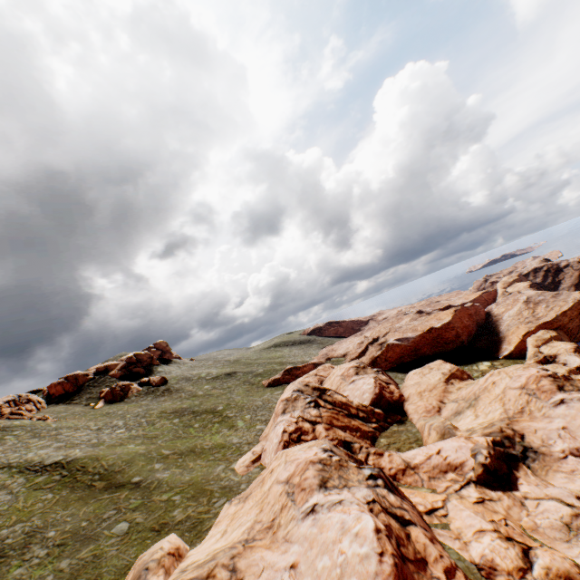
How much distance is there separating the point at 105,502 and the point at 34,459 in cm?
1400

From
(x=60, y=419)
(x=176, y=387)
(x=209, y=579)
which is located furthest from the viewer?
(x=176, y=387)

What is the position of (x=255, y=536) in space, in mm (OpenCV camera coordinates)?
(-2235, 15820, 18578)

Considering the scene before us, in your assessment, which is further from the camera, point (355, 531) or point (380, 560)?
point (355, 531)

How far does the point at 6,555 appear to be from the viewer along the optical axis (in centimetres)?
2152

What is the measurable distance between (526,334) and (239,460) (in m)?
57.4

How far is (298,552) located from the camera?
52.4 ft

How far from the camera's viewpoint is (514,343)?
57.2 meters

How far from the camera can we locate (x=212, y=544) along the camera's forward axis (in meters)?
20.4

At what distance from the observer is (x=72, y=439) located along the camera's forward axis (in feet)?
132

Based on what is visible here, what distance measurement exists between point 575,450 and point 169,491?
3653 cm

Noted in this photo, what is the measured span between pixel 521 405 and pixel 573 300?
40498 millimetres

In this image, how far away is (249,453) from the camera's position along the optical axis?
3409cm

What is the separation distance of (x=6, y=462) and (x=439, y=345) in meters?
75.4

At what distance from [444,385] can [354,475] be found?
29.8 metres

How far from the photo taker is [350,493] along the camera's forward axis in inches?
709

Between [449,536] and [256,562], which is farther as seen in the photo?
[449,536]

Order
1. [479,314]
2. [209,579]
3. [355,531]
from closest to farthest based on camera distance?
[355,531] < [209,579] < [479,314]

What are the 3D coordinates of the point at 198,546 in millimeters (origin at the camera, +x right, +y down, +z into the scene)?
(-6821, 19174, 21719)

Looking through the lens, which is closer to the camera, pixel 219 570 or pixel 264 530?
pixel 219 570

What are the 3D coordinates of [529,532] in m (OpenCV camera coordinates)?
(16.30, 16.48, 19.72)

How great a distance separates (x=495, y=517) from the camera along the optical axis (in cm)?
2075

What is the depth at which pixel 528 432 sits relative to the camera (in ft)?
91.5
